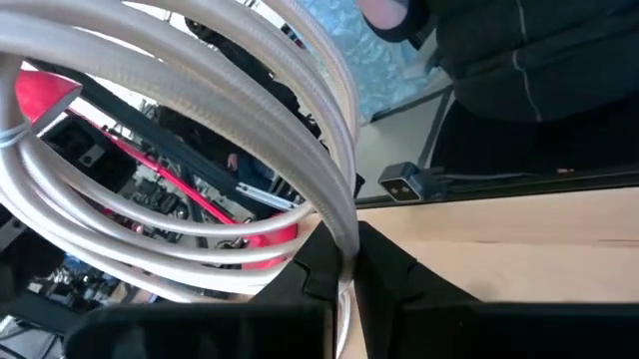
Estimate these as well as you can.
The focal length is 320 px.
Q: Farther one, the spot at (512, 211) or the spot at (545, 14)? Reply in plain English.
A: the spot at (545, 14)
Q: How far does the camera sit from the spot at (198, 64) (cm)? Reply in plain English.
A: About 6.4 cm from the camera.
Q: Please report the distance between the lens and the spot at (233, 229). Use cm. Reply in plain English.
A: Approximately 13.7 cm.
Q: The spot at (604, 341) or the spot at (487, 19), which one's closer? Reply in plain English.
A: The spot at (604, 341) is nearer.
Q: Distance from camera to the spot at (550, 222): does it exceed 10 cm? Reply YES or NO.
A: YES
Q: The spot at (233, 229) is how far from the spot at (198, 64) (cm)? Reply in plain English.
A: Around 8.6 cm, point to point.
